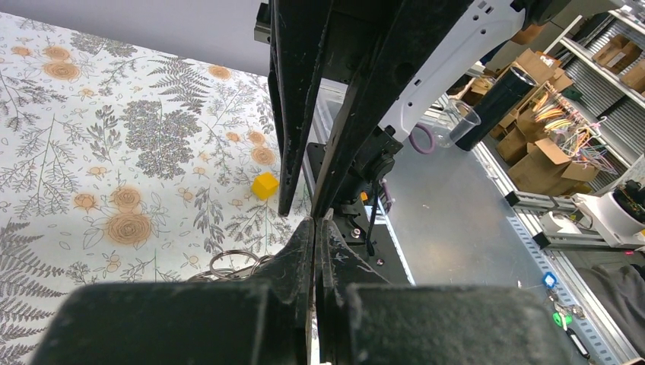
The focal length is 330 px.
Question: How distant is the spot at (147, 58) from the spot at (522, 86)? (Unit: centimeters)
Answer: 74.5 centimeters

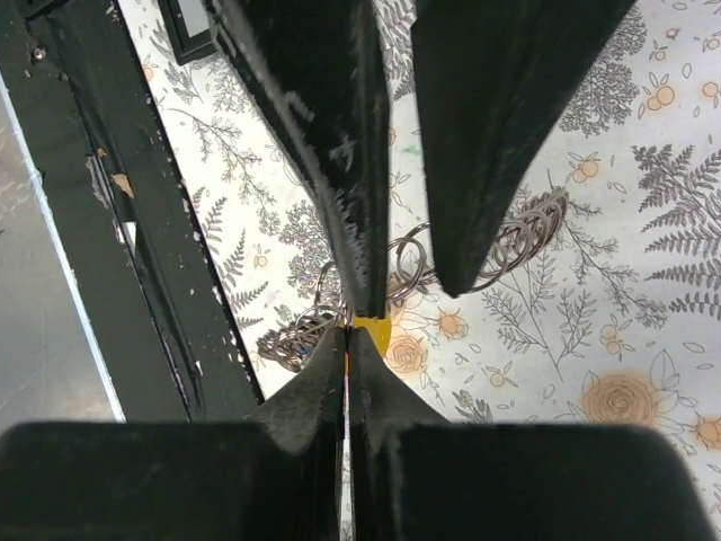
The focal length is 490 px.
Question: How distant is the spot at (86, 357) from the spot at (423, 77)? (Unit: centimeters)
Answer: 39.6 centimeters

